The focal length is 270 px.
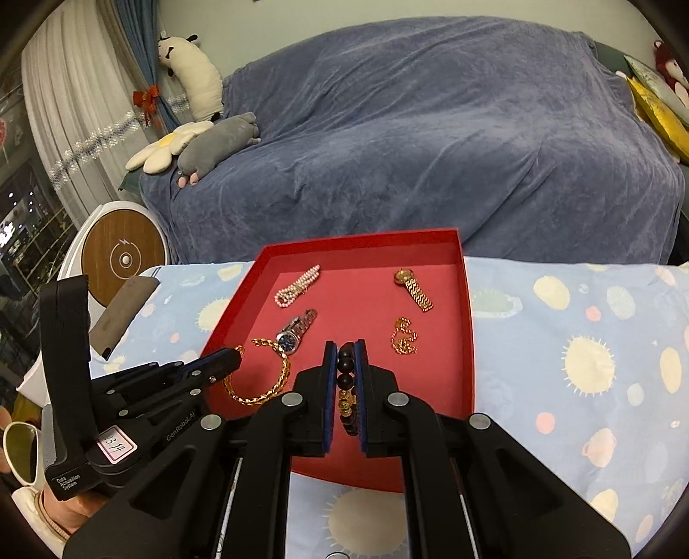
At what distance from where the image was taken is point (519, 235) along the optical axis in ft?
1.94

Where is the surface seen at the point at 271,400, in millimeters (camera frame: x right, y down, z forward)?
(-24, 40, 79)

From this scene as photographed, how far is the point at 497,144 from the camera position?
538 millimetres

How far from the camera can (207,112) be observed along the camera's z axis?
4.214 ft

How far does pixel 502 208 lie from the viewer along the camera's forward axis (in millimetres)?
585

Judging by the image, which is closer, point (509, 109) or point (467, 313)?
point (467, 313)

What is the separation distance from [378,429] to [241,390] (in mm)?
220

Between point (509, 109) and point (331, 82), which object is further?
point (331, 82)

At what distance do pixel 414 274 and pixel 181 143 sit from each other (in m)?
1.22

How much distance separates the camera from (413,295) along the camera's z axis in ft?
0.88

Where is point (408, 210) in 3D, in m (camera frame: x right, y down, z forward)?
(0.169, -0.186, 0.682)

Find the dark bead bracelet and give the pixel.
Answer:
(346, 379)

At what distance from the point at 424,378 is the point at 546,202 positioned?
62.8 cm

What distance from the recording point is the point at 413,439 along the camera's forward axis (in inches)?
2.39

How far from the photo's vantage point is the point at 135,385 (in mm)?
134

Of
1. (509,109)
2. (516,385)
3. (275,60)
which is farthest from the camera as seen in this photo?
(275,60)

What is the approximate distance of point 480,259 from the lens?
0.28m

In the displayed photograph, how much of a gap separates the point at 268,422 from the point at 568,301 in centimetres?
29.6
